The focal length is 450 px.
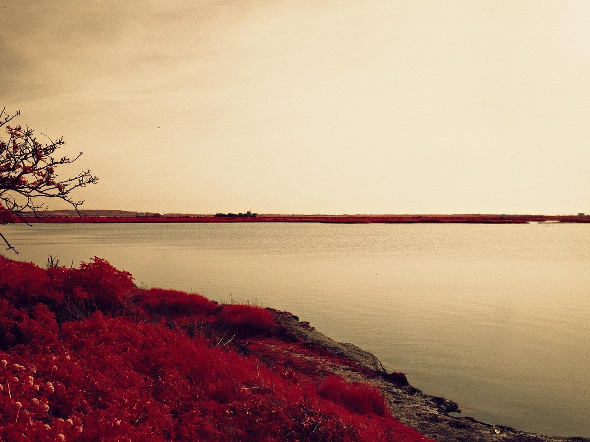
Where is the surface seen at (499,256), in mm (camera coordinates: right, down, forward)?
(23258, 4071, 53618)

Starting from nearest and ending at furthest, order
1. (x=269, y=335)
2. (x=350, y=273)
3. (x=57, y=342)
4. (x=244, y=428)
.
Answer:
(x=244, y=428)
(x=57, y=342)
(x=269, y=335)
(x=350, y=273)

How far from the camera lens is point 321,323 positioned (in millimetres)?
21438

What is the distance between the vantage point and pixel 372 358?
15.6 m

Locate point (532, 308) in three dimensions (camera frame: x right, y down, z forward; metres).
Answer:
(12.64, 4.70, 25.27)

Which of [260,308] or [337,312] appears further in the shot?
[337,312]

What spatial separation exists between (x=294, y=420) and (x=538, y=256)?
174 feet

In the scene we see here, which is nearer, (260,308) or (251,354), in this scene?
(251,354)

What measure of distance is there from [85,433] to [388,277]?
31.2 metres

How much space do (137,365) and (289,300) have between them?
17602 millimetres

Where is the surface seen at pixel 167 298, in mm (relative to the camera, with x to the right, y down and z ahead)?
(-6258, 3806, 21778)

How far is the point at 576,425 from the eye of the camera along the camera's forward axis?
11401 mm

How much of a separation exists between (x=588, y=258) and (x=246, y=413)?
5432 centimetres

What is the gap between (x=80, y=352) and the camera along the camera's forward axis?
375 inches

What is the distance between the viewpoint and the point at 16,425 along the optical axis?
5798 mm

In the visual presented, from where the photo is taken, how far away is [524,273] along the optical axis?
3895 cm

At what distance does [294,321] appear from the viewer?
19985mm

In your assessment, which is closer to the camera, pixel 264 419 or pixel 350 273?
pixel 264 419

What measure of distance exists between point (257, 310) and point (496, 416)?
1009 cm

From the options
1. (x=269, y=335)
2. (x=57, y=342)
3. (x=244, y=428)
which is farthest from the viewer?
(x=269, y=335)

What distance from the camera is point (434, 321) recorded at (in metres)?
21.8

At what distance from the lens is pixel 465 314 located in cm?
2343

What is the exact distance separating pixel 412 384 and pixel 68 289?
37.5ft
